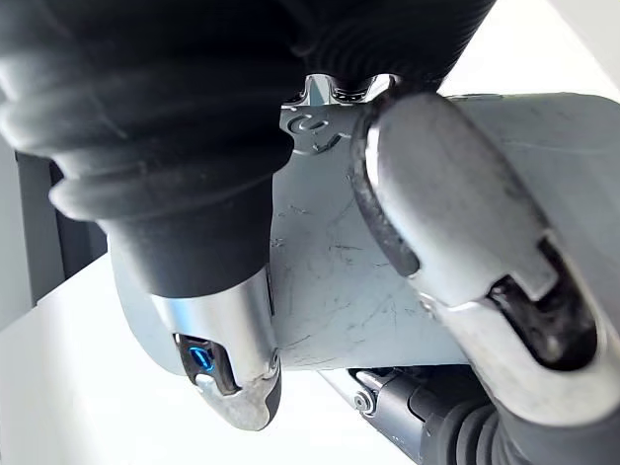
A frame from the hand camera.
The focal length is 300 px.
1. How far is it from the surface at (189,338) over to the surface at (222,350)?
~8 mm.
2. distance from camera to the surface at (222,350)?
~68 mm.
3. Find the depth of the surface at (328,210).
~80 mm.
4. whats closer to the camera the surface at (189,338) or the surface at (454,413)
The surface at (189,338).
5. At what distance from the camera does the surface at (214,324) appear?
~65 mm.
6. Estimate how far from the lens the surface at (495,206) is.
~57 mm.
